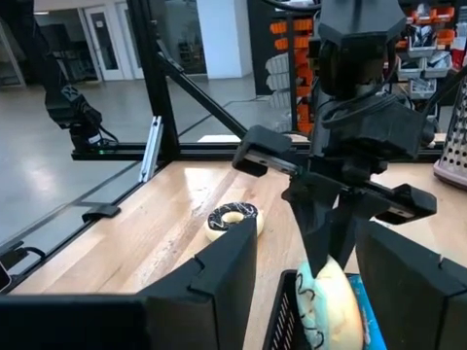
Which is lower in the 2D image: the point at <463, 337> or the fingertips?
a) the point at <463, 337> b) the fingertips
a
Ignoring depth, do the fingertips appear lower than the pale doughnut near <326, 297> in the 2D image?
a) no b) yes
a
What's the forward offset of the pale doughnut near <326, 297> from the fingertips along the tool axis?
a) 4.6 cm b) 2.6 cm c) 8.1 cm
c
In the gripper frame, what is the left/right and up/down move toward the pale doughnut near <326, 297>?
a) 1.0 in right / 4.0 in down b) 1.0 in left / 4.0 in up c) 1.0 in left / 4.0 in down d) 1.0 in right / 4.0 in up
a
